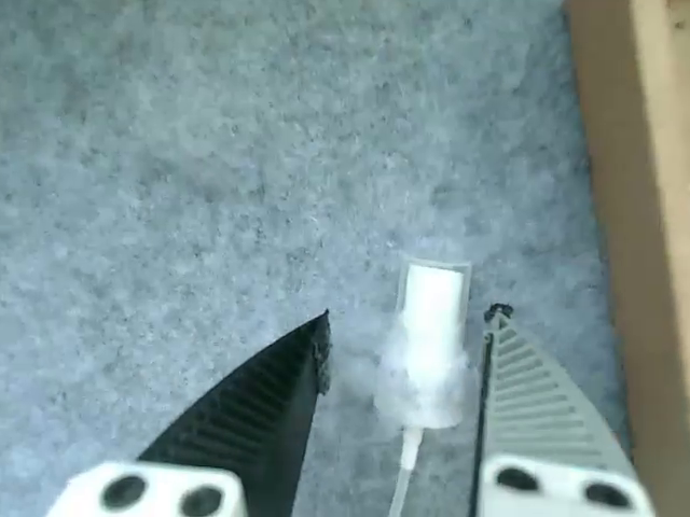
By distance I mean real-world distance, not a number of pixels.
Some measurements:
distance from pixel column 335, row 380 to pixel column 257, row 139 is roughly 7.3 centimetres
The distance from the camera to pixel column 271, row 44 is 12.9 centimetres.
Comparing pixel column 336, row 498 and pixel column 508, row 163, the more distant object is pixel column 336, row 498.
Pixel column 335, row 380 sits 14.4 centimetres from the camera.
Pixel column 257, row 139 has a depth from the camera of 13.4 centimetres.
